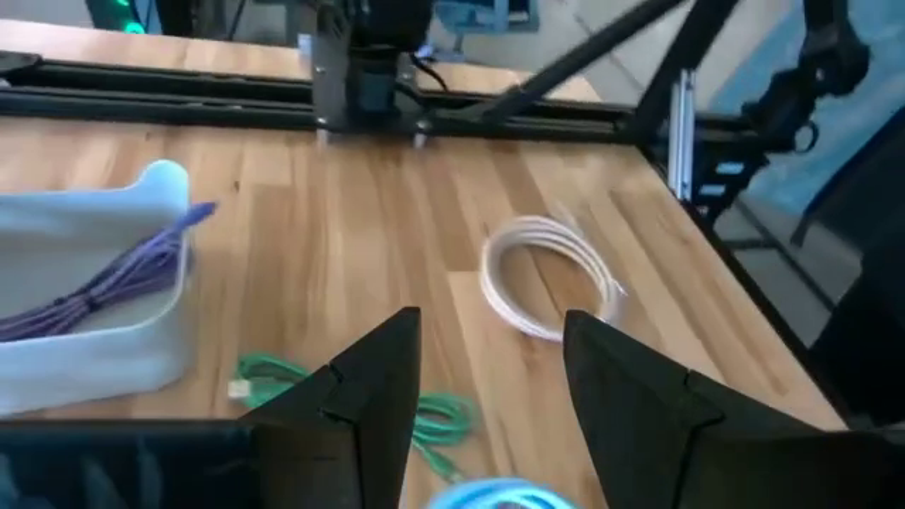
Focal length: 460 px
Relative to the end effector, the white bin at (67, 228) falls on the left.
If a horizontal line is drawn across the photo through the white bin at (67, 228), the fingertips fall below it.
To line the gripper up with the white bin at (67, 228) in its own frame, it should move 0.286 meters left and 0.034 meters down.
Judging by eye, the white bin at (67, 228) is 0.320 meters from the camera.
